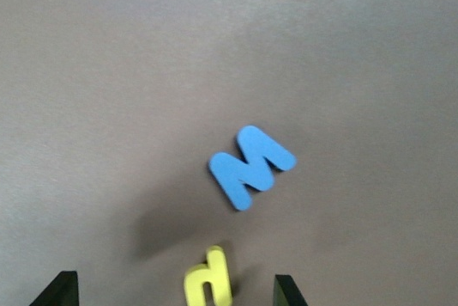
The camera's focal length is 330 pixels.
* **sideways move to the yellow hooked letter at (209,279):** Right 17 mm
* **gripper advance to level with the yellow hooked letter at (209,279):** 9 mm
